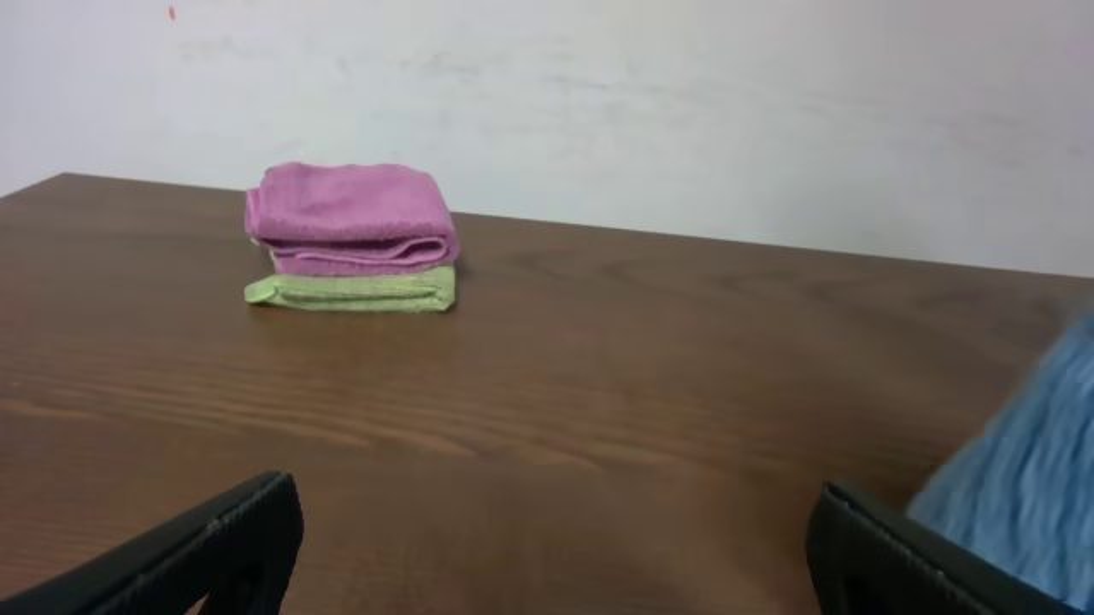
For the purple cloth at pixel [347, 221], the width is 6.0 in.
